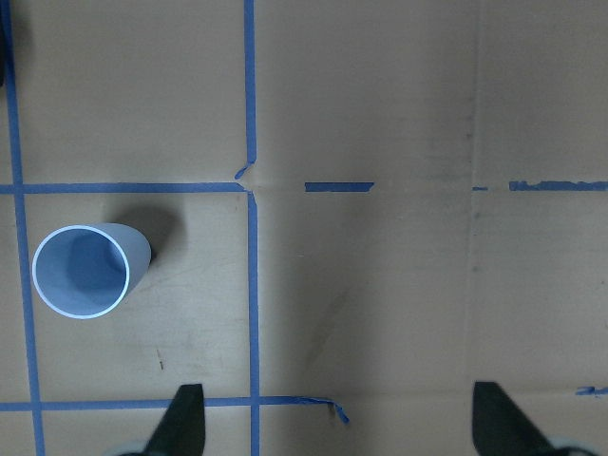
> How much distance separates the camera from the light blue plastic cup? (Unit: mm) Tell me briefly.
The z-distance from the camera to the light blue plastic cup is 427mm.
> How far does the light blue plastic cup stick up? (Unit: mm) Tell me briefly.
In this pose, the height of the light blue plastic cup is 102mm.
